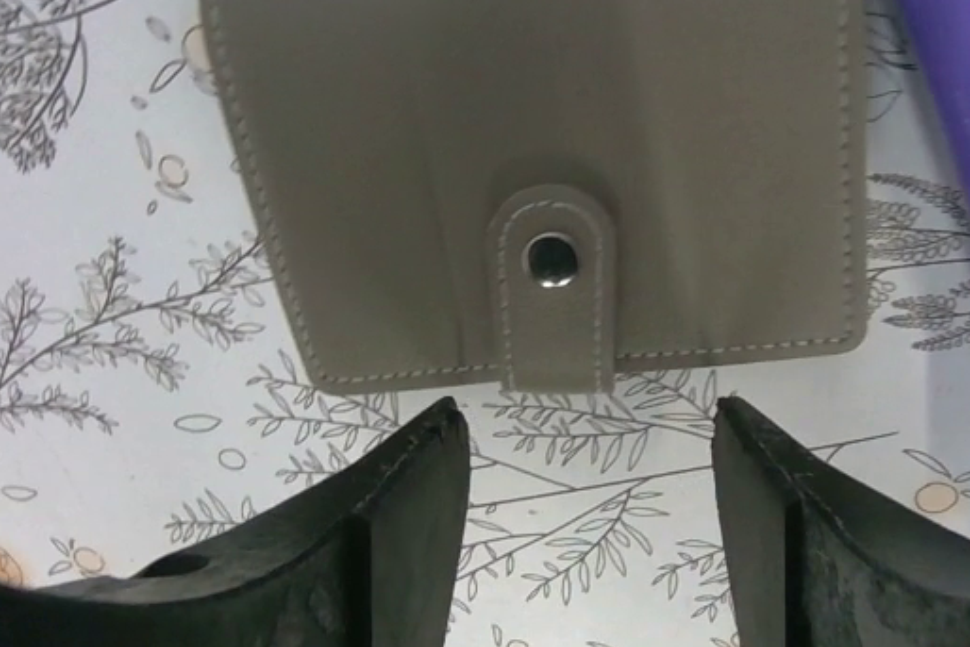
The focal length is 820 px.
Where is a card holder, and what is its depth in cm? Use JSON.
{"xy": [544, 97], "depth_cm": 13.1}
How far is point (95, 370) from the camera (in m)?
0.181
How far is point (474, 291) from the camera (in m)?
0.146
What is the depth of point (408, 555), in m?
0.102
